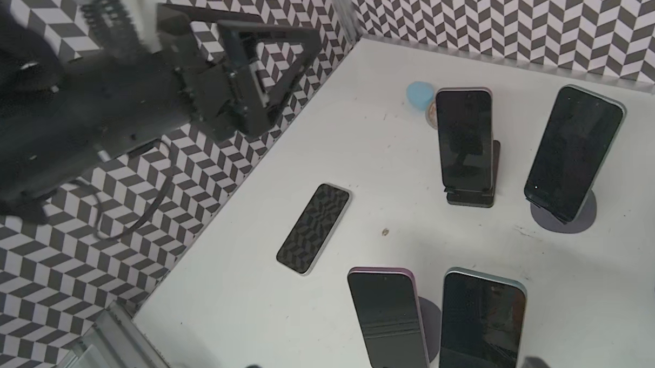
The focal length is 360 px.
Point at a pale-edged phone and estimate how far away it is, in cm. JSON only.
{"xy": [482, 300], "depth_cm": 31.0}
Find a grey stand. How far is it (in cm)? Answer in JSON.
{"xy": [547, 221], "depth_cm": 49.0}
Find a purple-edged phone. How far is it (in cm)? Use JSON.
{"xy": [385, 295], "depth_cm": 36.4}
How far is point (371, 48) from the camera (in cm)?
82.3
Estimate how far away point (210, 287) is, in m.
0.595
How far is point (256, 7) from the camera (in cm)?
68.1
